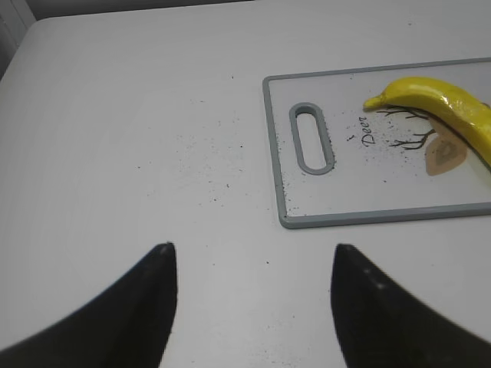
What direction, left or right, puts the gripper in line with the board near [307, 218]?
right
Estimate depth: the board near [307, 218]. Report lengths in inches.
14.6
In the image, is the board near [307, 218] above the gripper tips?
yes
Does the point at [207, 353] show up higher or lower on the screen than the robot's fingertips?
lower
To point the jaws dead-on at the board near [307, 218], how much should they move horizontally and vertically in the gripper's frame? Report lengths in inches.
2.2 to the right, 3.9 down
